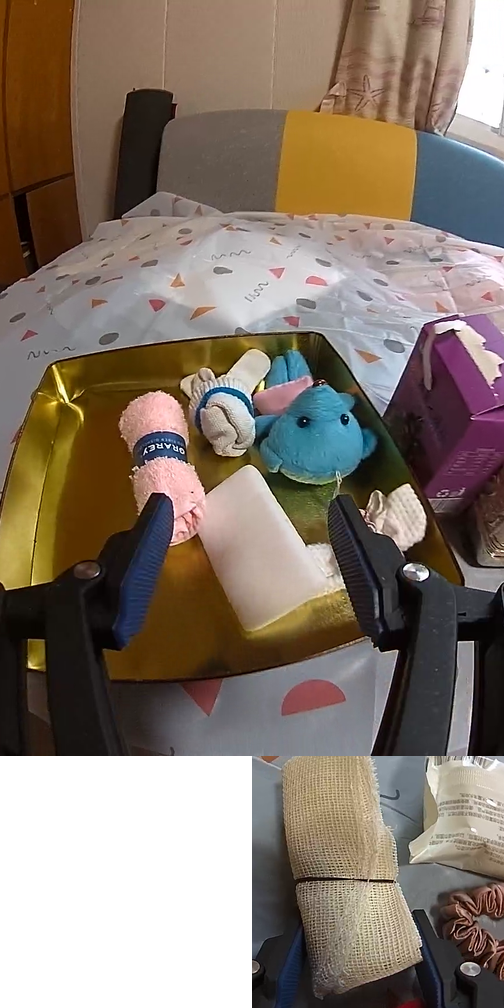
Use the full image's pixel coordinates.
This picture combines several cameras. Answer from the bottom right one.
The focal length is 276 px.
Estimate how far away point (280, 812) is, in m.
0.144
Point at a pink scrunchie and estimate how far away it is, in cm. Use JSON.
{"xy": [500, 924], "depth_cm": 13.0}
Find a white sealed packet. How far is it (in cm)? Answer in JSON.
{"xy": [490, 821], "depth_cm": 12.3}
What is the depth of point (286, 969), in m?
0.080
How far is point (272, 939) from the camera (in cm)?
9.4
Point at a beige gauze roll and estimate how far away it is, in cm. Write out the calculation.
Pixel: (338, 821)
Endpoints: (293, 876), (397, 850)
Span in the image = √((397 − 293)² + (876 − 850)²) = 107 px
True span ≈ 4.3 cm
Depth = focal length × true span / span in the image = 276 × 4.3 / 107 = 11.1 cm
